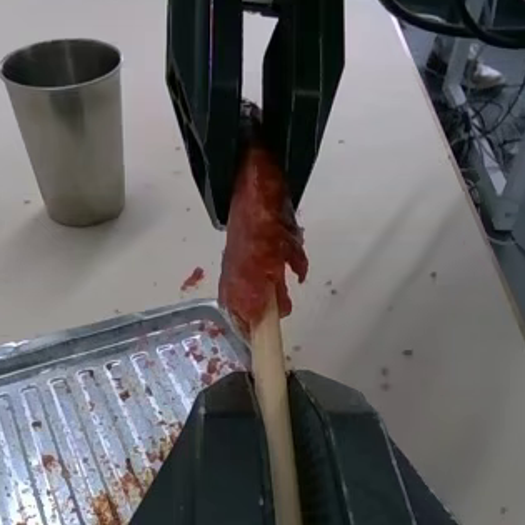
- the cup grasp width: 5.0 centimetres
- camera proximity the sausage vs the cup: The sausage
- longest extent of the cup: 9.5 centimetres
